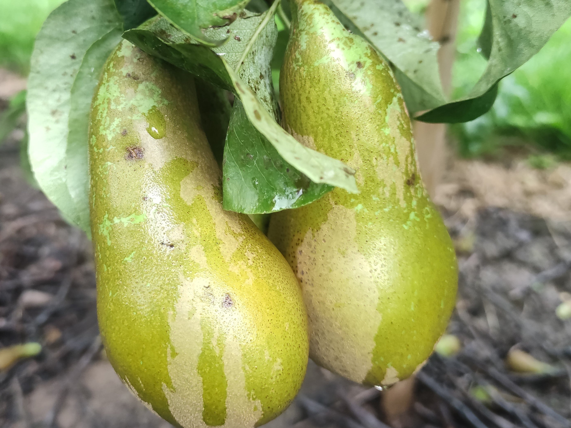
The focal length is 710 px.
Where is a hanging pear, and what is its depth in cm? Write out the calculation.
Position in the image: (368, 229)
Edge pixels: (320, 2), (394, 382)
Span in the image = √((394 − 320)² + (382 − 2)²) = 387 px
True span ≈ 11.1 cm
Distance = focal length × true span / span in the image = 710 × 11.1 / 387 = 20.4 cm
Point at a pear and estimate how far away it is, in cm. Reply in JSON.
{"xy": [183, 263], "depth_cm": 18.7}
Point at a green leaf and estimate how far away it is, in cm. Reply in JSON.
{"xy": [57, 96], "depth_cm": 22.9}
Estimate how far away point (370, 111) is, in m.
0.201
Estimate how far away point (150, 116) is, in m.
0.203
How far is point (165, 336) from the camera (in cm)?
18.4
